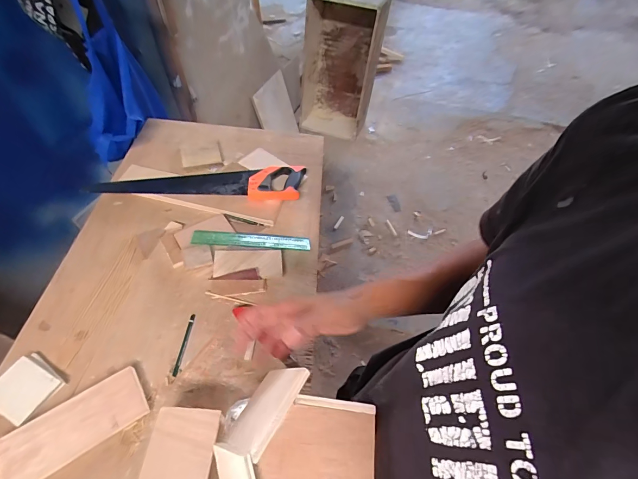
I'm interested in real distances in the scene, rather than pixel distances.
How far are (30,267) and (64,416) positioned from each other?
1.957ft

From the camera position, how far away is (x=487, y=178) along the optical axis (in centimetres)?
206.2

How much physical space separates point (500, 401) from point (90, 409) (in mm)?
571

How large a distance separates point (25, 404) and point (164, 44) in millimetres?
1069

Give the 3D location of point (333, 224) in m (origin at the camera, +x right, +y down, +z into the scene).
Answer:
(0.073, -0.080, 1.809)

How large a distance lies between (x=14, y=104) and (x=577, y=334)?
1.106 m

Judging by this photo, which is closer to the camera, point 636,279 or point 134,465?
point 636,279

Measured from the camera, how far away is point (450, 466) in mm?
253

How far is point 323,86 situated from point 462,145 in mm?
995

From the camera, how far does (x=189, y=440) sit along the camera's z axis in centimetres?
47.9

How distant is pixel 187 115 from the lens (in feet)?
4.013

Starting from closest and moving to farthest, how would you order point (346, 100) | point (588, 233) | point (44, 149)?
1. point (588, 233)
2. point (44, 149)
3. point (346, 100)

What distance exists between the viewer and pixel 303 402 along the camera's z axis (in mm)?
329

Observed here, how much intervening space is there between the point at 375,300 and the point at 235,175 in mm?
577

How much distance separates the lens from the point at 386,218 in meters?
1.876

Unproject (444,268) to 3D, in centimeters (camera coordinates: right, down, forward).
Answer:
(15.7, 3.6, 43.2)

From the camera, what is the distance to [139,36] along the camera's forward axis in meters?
1.028

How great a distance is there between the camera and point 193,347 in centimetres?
61.1

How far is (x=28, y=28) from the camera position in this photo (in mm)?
722

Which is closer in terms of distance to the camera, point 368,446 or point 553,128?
point 368,446

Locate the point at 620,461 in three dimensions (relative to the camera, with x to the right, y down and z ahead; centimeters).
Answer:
(13.5, 10.0, 15.9)

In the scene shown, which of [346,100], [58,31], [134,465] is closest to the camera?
[134,465]

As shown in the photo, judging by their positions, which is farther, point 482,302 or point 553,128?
point 553,128
